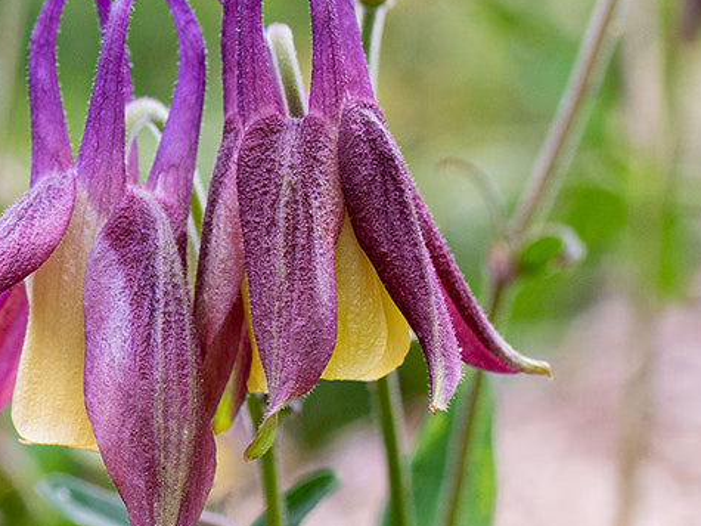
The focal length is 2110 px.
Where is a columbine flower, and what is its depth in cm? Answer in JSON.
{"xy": [89, 281], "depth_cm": 12.7}
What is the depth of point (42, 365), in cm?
13.2
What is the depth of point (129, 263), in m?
0.126
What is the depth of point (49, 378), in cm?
13.2
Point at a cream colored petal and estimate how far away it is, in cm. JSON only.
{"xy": [56, 345], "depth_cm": 13.1}
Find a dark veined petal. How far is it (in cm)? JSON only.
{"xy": [146, 381], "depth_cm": 12.4}
